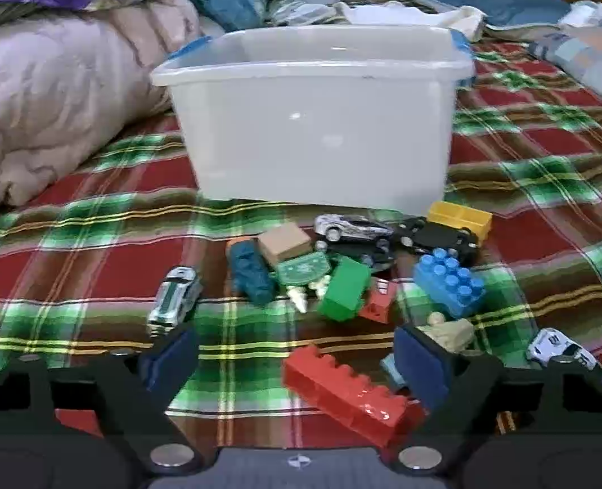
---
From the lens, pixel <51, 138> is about 479 millimeters away.
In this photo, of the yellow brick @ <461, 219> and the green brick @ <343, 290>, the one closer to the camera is the green brick.
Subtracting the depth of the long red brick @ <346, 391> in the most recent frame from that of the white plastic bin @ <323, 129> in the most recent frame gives 106 millimeters.
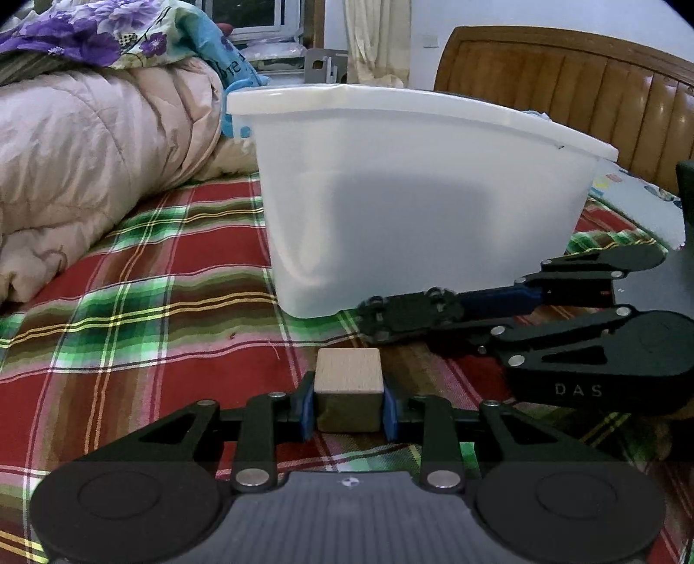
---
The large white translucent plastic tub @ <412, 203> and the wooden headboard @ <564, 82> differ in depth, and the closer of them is the large white translucent plastic tub.
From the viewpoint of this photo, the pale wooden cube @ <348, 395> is 122 millimeters away.
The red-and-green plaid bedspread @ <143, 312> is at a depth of 198 millimeters.
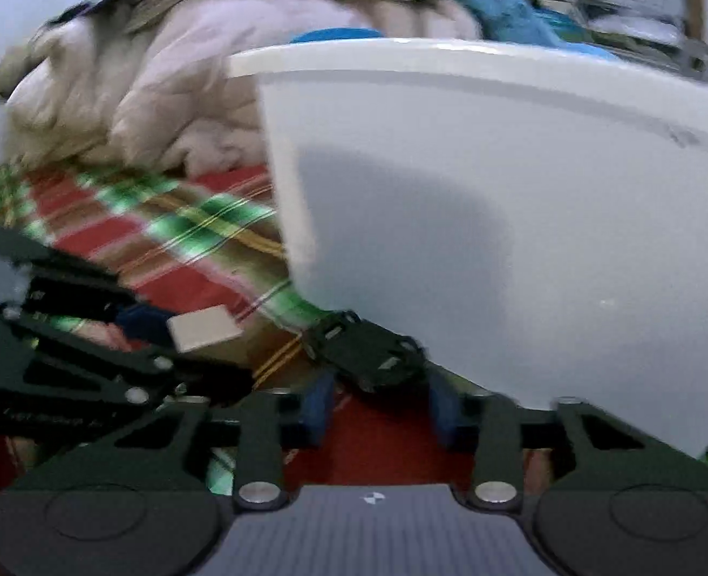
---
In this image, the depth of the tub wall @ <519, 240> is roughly 120 millimeters.
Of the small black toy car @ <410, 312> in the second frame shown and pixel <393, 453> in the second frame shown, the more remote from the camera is the small black toy car @ <410, 312> in the second frame shown.
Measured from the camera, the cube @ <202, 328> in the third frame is 168 millimeters away.
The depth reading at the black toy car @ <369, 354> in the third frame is 166 millimeters.
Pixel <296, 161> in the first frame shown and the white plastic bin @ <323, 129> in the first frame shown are 43 millimeters apart.
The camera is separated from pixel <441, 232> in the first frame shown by 314 millimeters.
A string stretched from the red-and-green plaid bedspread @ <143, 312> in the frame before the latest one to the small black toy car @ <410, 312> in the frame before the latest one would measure 183 millimeters.
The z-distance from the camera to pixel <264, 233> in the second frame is 288 millimeters.
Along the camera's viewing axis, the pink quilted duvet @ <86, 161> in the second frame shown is 230 millimeters out.
